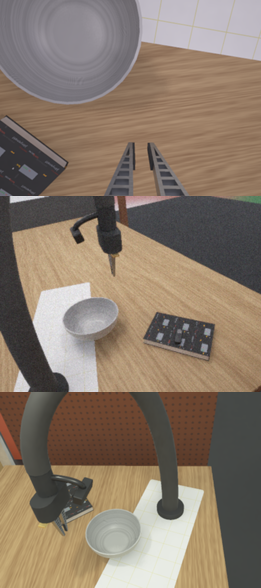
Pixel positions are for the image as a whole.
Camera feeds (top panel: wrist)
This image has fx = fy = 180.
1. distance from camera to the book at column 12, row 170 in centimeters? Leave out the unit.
27.4
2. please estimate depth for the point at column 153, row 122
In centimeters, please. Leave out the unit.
28.6
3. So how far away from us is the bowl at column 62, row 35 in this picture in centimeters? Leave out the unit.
24.5
